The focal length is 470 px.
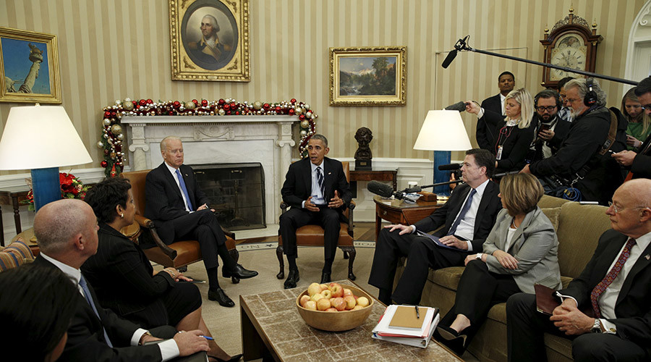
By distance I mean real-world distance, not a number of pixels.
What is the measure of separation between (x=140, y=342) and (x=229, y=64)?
483cm

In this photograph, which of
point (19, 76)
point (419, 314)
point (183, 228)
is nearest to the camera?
point (419, 314)

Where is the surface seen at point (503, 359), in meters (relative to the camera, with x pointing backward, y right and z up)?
(-2.78, 1.06, -1.06)

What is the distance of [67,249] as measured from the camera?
1924 millimetres

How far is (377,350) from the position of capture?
2262 millimetres

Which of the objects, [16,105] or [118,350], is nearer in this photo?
[118,350]

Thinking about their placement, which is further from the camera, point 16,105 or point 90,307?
point 16,105

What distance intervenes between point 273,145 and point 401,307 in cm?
439

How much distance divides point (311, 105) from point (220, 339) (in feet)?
13.6

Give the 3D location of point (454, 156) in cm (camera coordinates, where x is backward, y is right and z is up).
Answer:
(-661, 182, 34)

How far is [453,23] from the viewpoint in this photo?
648 cm

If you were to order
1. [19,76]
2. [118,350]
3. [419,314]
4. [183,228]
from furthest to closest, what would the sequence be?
1. [19,76]
2. [183,228]
3. [419,314]
4. [118,350]

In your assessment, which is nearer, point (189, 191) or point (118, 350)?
point (118, 350)

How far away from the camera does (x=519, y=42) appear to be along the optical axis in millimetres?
6262

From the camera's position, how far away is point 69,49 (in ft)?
18.1

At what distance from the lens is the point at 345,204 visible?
4641mm

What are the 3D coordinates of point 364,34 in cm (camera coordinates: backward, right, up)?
(-666, 56, 208)

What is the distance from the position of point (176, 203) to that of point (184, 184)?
0.76 feet

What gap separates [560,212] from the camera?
10.3 ft

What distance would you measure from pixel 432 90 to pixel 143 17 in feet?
13.0

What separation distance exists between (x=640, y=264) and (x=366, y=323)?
135 cm

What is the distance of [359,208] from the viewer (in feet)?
22.7

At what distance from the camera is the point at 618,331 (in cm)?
214
